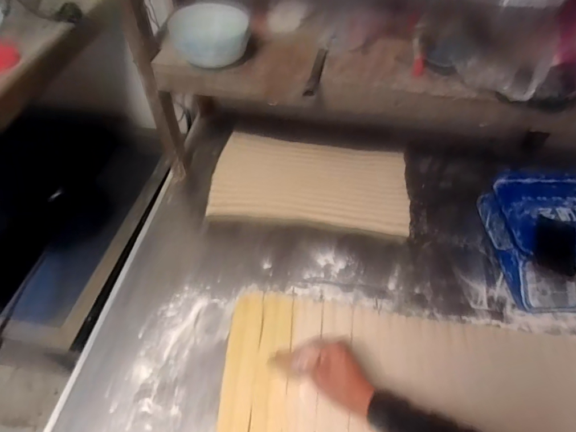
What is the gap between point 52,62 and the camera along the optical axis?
0.83 meters

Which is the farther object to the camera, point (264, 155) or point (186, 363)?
point (264, 155)

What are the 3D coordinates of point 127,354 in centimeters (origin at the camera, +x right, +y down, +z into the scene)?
(-31.0, 26.7, 73.1)

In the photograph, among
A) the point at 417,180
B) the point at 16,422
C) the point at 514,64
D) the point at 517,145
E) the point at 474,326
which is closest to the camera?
the point at 514,64

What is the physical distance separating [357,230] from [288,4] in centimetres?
55.8

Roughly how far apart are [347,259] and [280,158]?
1.188 ft

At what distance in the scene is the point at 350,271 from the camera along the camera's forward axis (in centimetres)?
84.6

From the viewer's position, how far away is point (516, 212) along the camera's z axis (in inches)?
32.47

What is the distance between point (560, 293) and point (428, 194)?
0.38 metres

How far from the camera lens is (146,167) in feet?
4.25

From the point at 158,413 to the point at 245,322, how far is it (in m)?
0.22

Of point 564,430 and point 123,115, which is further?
point 123,115

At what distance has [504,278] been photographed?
0.84m

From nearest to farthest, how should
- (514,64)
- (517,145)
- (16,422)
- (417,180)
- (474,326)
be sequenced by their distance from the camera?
(514,64), (474,326), (417,180), (517,145), (16,422)

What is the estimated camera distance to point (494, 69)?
671 millimetres

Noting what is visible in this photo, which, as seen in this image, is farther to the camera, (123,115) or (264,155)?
(123,115)

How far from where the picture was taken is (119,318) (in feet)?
2.54

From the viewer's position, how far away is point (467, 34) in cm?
69.1

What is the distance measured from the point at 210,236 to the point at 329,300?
1.056 ft

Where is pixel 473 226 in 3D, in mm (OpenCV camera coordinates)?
(469, 27, 920)

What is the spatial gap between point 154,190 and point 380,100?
66.3 cm

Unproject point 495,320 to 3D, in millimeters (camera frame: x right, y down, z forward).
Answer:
(449, 225, 783)

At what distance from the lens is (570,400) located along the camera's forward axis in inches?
27.10
